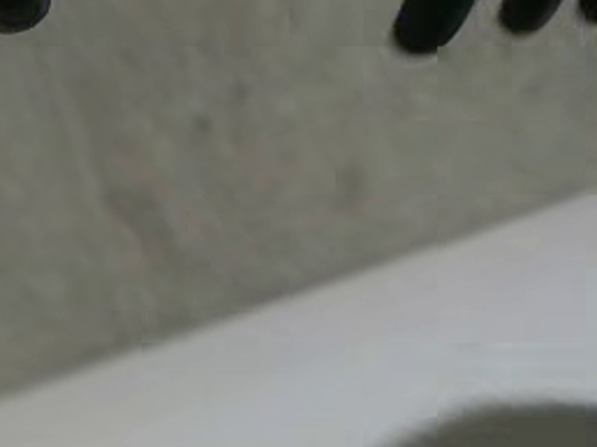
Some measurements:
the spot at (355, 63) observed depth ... 30in.
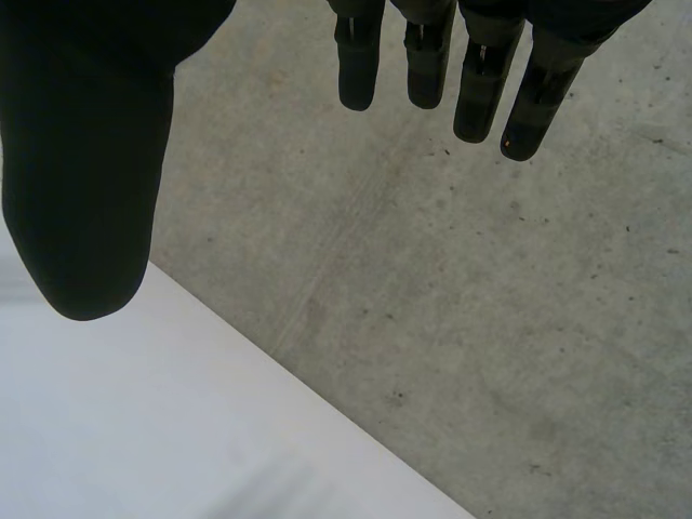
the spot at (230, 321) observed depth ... 29in.
